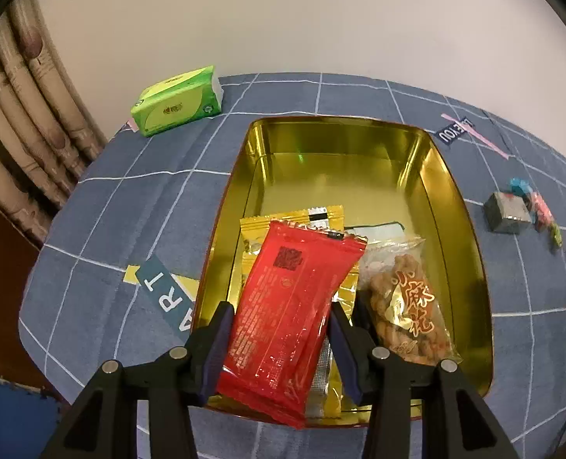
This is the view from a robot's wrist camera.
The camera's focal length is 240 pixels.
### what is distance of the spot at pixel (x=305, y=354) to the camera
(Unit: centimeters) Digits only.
10

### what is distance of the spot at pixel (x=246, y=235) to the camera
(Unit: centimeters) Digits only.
17

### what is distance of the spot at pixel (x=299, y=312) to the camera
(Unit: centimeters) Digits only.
11

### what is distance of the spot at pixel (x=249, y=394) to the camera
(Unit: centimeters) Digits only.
9

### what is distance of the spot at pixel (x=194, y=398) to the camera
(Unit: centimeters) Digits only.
6

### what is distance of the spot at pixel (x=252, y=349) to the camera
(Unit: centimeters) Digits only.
10

